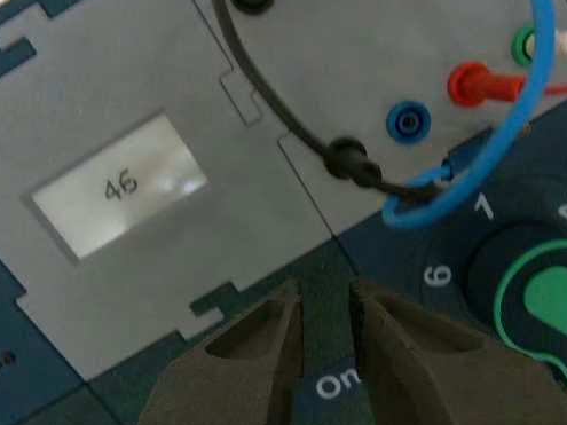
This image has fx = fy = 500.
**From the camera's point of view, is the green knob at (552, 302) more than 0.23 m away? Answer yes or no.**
No.

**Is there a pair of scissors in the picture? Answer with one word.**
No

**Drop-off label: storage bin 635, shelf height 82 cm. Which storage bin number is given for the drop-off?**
Bin 635

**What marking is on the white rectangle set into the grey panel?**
The number 46

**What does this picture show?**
A gripper is over a grey and dark blue panel with coloured sockets, cables, a white rectangular label or screen and a dial with a green centre.

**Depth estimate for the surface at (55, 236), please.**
0.157 m.

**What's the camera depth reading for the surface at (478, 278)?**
0.164 m.

